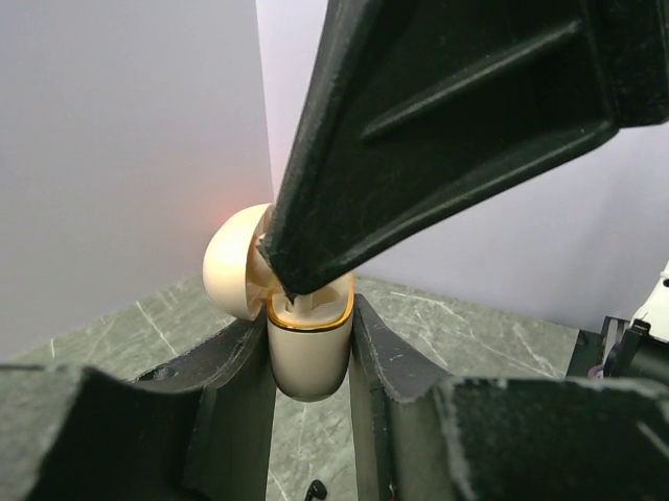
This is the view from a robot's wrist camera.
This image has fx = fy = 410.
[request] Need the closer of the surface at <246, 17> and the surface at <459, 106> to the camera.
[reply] The surface at <459, 106>.
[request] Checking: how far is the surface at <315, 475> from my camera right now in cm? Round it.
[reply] 41 centimetres.
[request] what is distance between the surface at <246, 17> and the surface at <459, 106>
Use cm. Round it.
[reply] 89 centimetres.
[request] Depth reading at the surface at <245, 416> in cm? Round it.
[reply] 9 centimetres.
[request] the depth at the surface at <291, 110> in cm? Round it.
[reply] 88 centimetres.
